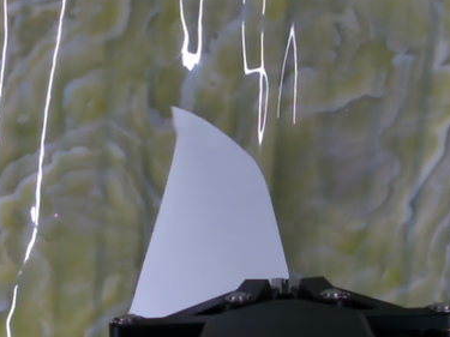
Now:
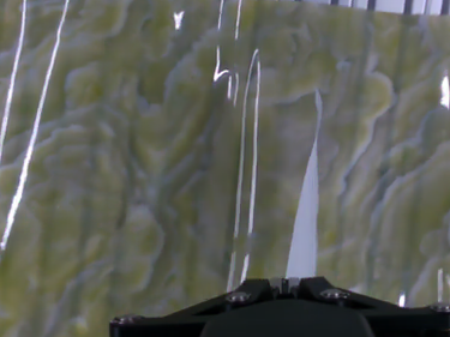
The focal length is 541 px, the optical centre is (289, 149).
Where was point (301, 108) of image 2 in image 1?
[350, 117]
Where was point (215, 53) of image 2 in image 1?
[240, 52]
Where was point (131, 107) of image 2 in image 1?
[142, 123]
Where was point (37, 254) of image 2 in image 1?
[48, 298]
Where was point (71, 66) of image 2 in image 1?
[69, 77]
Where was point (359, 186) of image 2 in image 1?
[428, 213]
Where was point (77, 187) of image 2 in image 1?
[86, 221]
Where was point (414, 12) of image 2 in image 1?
out of view
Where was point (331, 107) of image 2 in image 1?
[389, 113]
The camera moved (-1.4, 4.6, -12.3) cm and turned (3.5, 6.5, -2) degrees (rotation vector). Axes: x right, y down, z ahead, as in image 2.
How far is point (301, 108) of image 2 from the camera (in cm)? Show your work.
In image 1: (350, 117)
Lens distortion: small
With the camera's turn undone = (350, 117) rotated by (-3.5, -6.5, 2) degrees = (289, 151)
Shift in y = 151 − 108 = 43 px
Pixels from centre = 151 − 149 = 2 px
Depth = (focal length × move down − pixels from centre × move ahead) ÷ shift = (541 × 4.6 − 2 × (-12.3)) ÷ 43 = (2488.6 − (-24.6)) ÷ 43 = 2513.2 ÷ 43 = 58.4 cm
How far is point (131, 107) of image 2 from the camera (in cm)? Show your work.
In image 1: (142, 123)
Lens distortion: small
With the camera's turn undone = (142, 123) rotated by (-3.5, -6.5, 2) degrees = (74, 149)
Shift in x = 74 − 131 = -57 px
Pixels from centre = 74 − 289 = -215 px
Depth = (focal length × move right − pixels from centre × move ahead) ÷ shift = (541 × (-1.4) − (-215) × (-12.3)) ÷ (-57) = (-757.4 − 2644.5) ÷ (-57) = -3401.9 ÷ (-57) = 59.7 cm
